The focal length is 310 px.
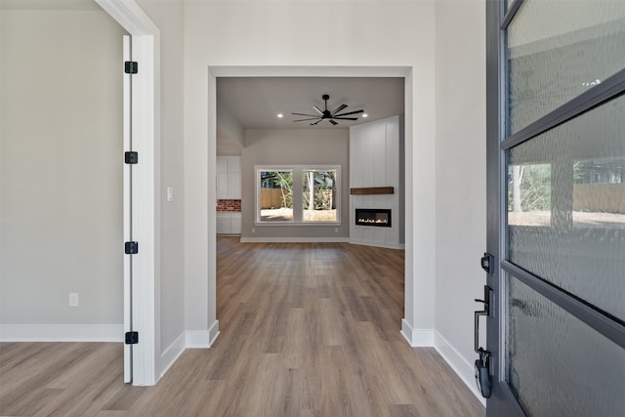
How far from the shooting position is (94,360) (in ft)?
7.70

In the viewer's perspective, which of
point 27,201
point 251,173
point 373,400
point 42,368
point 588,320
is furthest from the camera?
point 251,173

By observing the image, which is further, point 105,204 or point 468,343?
point 105,204

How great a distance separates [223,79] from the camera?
5.13 meters

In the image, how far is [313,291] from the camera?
409 centimetres

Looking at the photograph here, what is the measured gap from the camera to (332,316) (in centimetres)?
319

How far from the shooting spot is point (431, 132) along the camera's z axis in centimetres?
259

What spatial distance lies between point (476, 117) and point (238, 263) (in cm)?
503

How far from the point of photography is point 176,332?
241 cm

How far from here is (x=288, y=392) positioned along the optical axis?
1945mm

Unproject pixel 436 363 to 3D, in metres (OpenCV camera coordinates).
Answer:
(0.91, 1.15, 2.28)

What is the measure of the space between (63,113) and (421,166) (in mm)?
3122

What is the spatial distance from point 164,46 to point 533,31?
2.29 m

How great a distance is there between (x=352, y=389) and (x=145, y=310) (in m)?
1.44

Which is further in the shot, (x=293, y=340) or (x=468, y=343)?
(x=293, y=340)

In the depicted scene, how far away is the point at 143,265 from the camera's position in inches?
79.9

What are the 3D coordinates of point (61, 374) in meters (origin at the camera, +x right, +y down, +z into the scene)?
(-1.76, 1.16, 2.16)

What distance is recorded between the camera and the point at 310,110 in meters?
6.86

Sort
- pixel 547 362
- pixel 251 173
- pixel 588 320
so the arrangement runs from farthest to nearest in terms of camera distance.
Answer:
1. pixel 251 173
2. pixel 547 362
3. pixel 588 320

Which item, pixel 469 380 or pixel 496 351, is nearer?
pixel 496 351

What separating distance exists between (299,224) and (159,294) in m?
6.79

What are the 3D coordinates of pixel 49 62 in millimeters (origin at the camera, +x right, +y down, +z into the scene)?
(-2292, -1276, 2686)

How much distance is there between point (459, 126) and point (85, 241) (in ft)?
10.5
